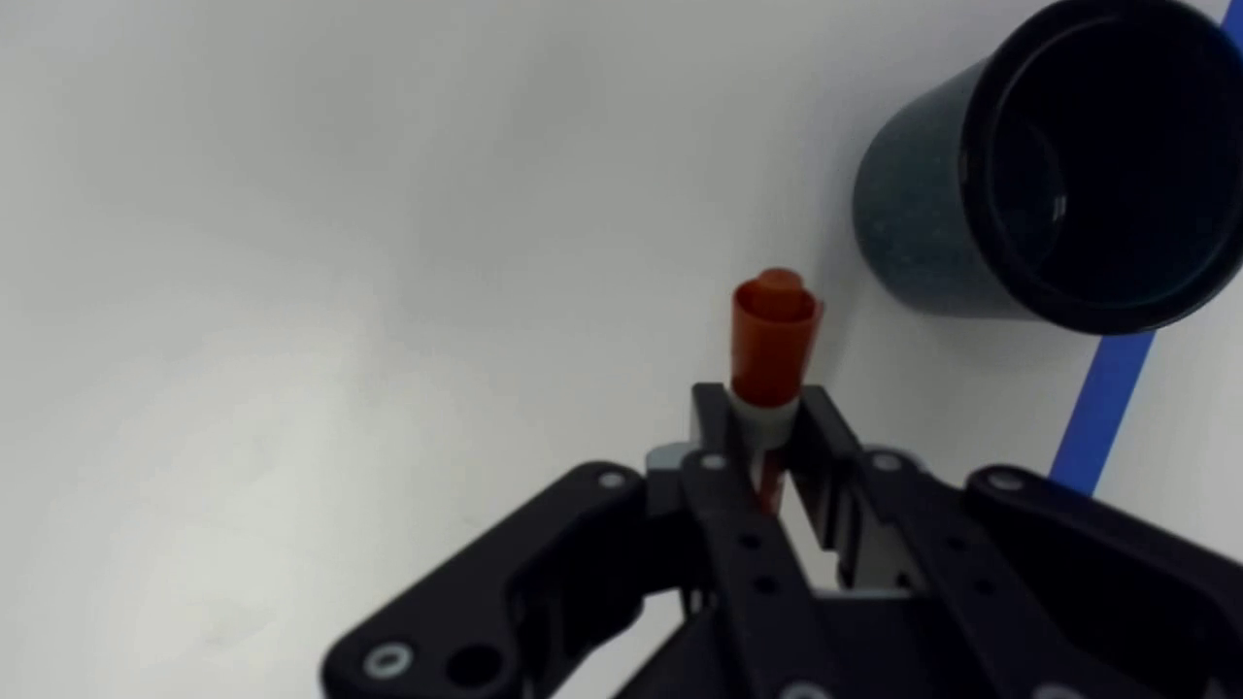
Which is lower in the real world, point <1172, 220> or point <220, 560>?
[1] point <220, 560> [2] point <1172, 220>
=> 1
